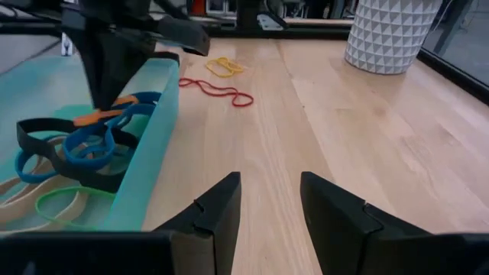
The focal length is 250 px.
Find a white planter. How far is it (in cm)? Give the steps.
Location: (393, 21)
Edge pixels: (354, 21), (423, 41)
Size in pixels = sqrt((423 - 354)^2 + (41 - 21)^2) = 72 px
True size: about 12.2 cm
Depth = focal length * true size / size in pixels = 250 * 12.2 / 72 = 42.4 cm
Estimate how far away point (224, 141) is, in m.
0.302
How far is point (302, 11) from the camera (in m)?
2.057
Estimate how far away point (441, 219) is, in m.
0.228
